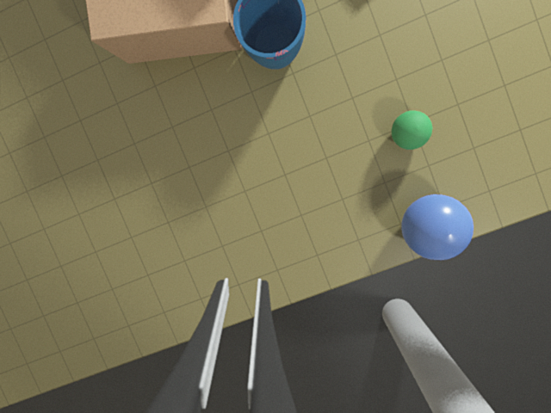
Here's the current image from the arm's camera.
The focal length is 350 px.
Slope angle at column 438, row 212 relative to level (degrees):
38°
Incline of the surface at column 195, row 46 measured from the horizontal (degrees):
90°
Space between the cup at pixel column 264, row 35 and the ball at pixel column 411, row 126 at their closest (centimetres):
12 cm
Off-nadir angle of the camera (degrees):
8°
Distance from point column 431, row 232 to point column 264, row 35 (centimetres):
27 cm
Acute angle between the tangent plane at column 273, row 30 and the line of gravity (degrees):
90°
